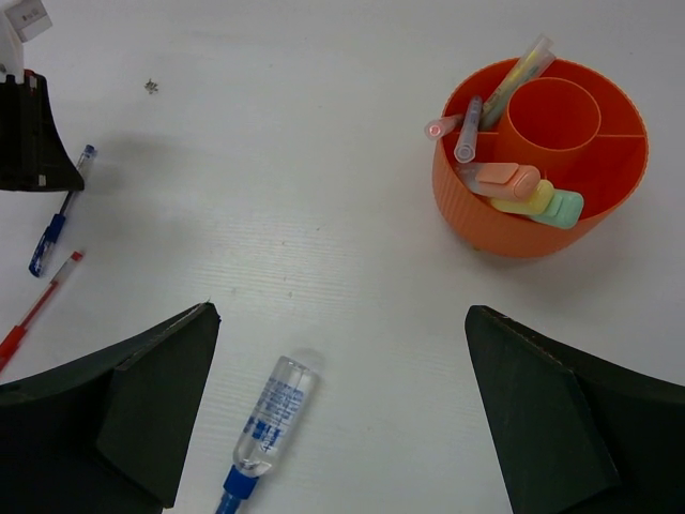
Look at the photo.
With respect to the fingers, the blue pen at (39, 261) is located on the left.
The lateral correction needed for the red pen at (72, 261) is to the left.
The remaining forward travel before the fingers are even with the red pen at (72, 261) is 179 mm.
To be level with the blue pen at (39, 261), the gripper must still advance 178 mm.
